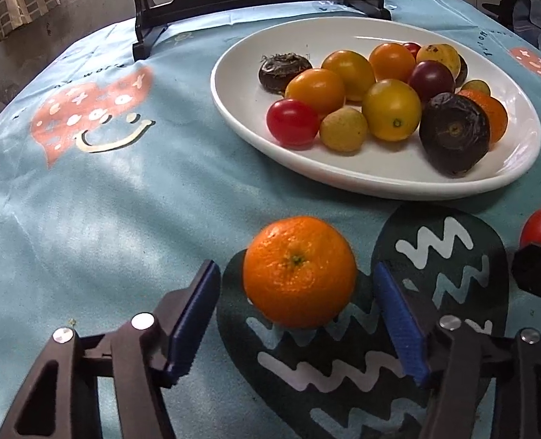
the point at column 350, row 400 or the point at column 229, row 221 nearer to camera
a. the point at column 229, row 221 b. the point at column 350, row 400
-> b. the point at column 350, row 400
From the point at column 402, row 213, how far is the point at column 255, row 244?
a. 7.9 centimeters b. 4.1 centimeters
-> a. 7.9 centimeters
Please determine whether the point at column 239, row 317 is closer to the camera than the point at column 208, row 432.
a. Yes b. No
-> b. No
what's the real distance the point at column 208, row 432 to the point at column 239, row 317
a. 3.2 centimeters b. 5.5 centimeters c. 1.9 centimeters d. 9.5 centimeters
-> b. 5.5 centimeters
